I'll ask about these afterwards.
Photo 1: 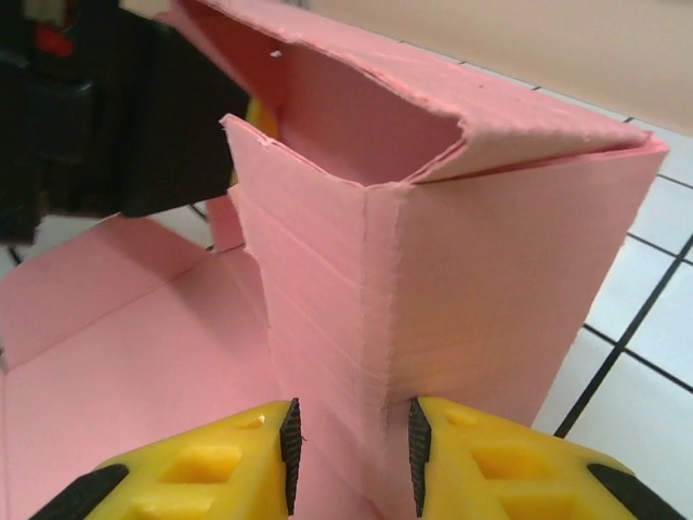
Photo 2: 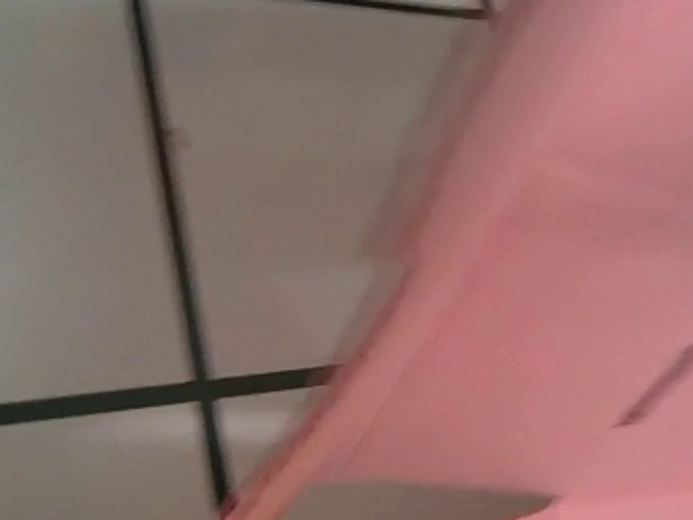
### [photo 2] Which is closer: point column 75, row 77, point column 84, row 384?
point column 84, row 384

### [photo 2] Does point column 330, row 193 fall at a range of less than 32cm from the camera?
Yes.

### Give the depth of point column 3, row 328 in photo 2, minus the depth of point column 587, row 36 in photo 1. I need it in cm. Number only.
-31.4

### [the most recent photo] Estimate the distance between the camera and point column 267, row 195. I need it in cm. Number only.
17.0

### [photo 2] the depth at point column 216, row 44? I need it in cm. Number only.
18.4

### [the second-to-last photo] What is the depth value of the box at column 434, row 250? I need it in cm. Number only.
7.2

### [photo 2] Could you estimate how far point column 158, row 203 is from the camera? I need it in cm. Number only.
15.9

